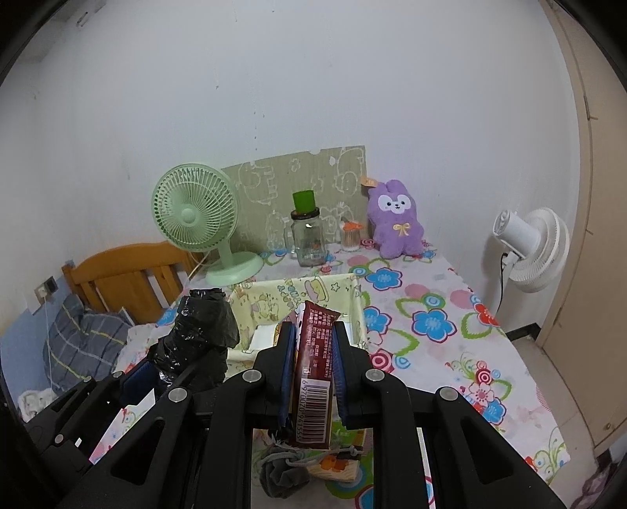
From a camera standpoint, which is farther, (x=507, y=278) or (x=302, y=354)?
(x=507, y=278)

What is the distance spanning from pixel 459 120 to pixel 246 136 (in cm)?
65.3

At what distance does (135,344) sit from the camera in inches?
21.82

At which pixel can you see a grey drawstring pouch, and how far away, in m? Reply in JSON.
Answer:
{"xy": [279, 473], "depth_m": 0.169}

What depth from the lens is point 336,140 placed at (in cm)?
60.6

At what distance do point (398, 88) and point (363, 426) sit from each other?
2.486ft

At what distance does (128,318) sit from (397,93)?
1330mm

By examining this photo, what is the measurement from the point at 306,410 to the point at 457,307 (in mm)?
416

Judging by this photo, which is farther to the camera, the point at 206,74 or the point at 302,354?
the point at 206,74

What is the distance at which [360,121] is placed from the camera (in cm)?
57.6

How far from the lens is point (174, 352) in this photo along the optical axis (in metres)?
0.116

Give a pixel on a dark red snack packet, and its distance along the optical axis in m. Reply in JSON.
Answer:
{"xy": [315, 375], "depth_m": 0.098}

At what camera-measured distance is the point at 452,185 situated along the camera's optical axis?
646 mm

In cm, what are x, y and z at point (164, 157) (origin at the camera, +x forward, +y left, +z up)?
(61.4, 47.4, 35.9)

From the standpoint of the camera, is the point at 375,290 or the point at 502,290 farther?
the point at 502,290

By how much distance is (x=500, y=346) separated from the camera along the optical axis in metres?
0.288

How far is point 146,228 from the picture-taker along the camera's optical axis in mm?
727

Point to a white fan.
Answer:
[529,247]

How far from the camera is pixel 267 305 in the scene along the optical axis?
1.325ft

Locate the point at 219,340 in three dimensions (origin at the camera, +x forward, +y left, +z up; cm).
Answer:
(12.6, 5.2, -4.1)
